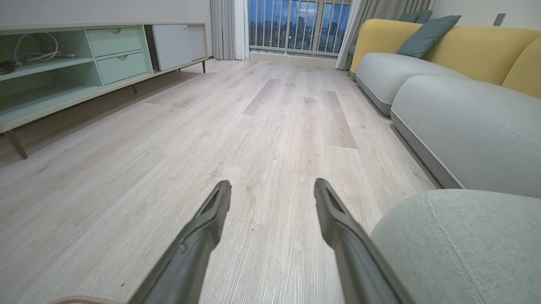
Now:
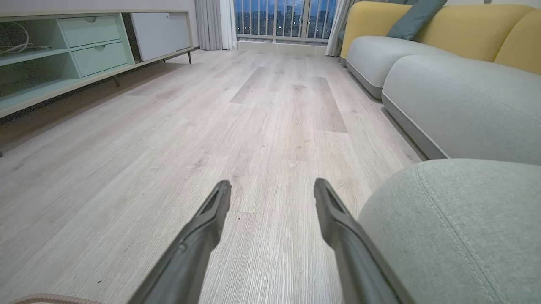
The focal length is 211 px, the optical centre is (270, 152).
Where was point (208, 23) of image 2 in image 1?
[222, 34]
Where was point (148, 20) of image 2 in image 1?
[168, 32]
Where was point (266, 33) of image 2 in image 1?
[278, 44]
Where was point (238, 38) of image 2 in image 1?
[251, 49]
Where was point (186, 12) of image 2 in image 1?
[203, 25]
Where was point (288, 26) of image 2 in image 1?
[300, 38]
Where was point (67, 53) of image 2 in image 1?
[92, 62]
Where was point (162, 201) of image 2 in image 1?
[180, 209]
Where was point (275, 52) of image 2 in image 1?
[286, 64]
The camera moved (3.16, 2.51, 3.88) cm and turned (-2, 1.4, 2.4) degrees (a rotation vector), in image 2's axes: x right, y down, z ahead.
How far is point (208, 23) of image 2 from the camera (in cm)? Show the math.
Same point in image 1: (222, 34)
Lens distortion: small
With the camera's turn undone = (222, 34) rotated by (2, -1.4, -2.4) degrees = (210, 26)
Shift in y = 26 - 23 = 3 px, too small to triangulate
Depth by eye ~ 323.2 cm
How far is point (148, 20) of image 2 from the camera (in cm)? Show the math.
Same point in image 1: (168, 32)
Lens distortion: small
With the camera's turn undone = (168, 32) rotated by (2, -1.4, -2.4) degrees = (154, 25)
Shift in x = 154 - 148 = 6 px, too small to triangulate
Depth by eye ~ 160.9 cm
